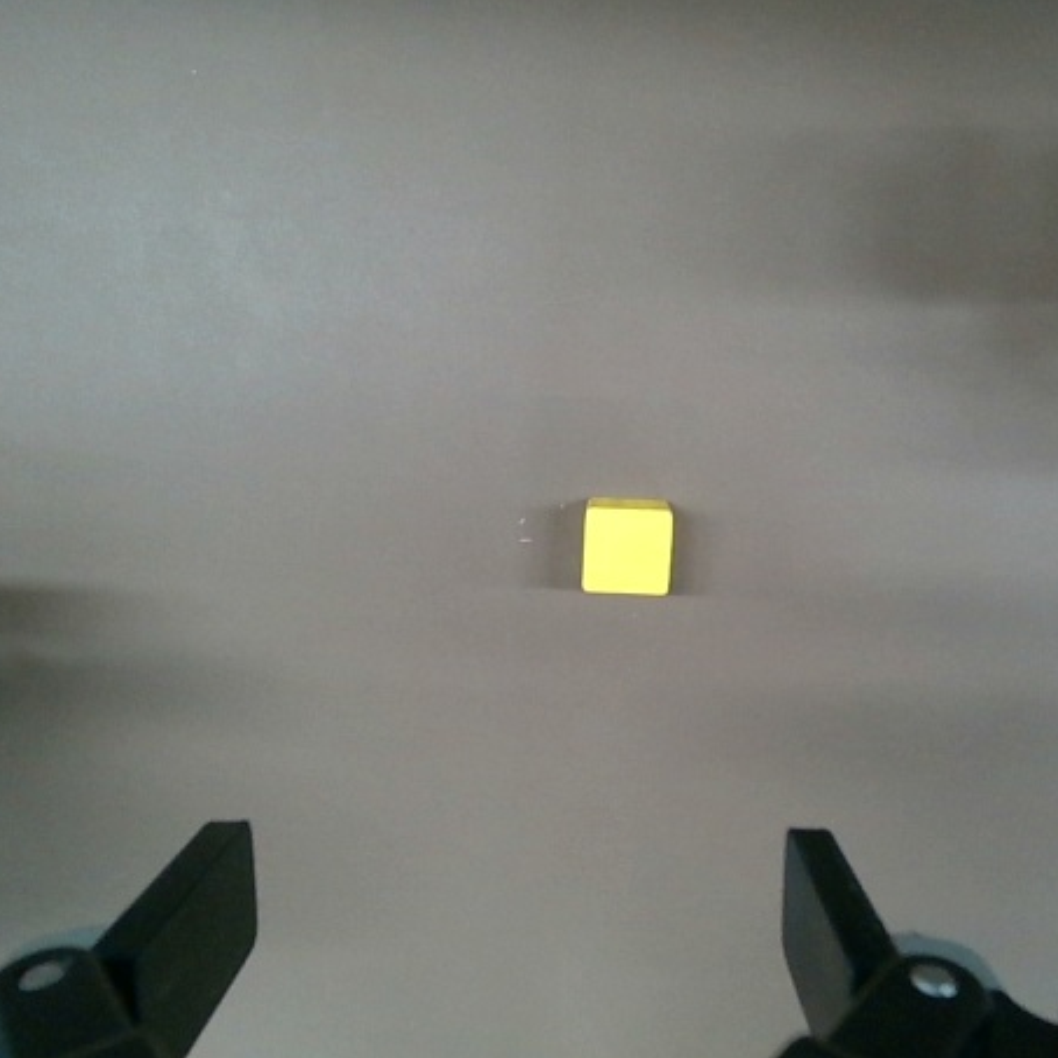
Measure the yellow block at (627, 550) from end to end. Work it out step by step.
Real size ≈ 5.2 cm
Opposite edges: (625, 591), (630, 501)
Apparent size = √((630 − 625)² + (591 − 501)²) = 90 px
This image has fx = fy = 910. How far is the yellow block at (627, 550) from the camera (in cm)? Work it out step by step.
Distance from the camera = focal length × real size ÷ apparent size = 910 × 5.2 ÷ 90 = 52.6 cm
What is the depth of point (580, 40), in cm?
52.5
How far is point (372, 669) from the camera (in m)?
0.585
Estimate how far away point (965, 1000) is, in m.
0.101
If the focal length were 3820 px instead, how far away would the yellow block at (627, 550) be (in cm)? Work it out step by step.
Distance from the camera = focal length × real size ÷ apparent size = 3820 × 5.2 ÷ 90 = 220.7 cm
